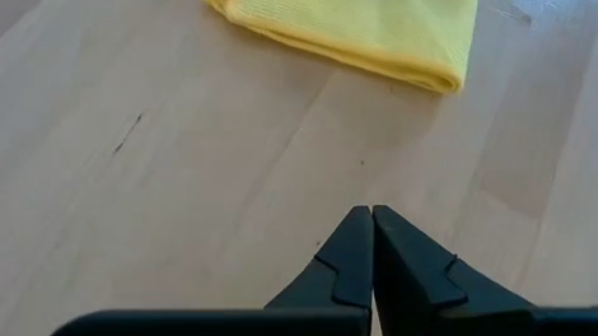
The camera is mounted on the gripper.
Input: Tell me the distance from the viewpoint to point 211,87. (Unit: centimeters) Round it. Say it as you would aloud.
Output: Twenty-one centimetres.
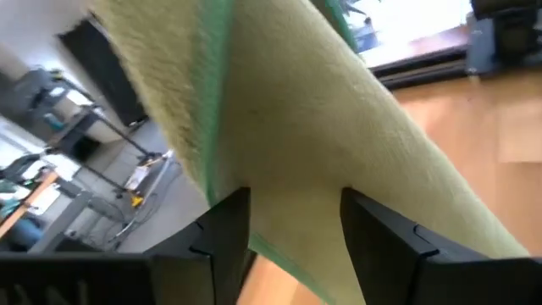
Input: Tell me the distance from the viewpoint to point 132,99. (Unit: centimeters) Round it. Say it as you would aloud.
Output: Four hundred sixty-two centimetres.
